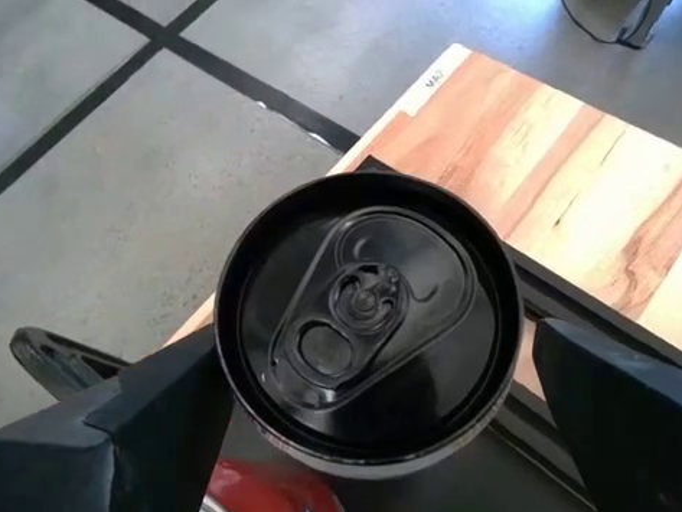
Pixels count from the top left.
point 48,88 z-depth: 151cm.
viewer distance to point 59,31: 162cm.
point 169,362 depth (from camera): 8cm.
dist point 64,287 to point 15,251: 21cm.
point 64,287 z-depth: 121cm.
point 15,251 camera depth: 127cm.
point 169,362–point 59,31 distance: 198cm.
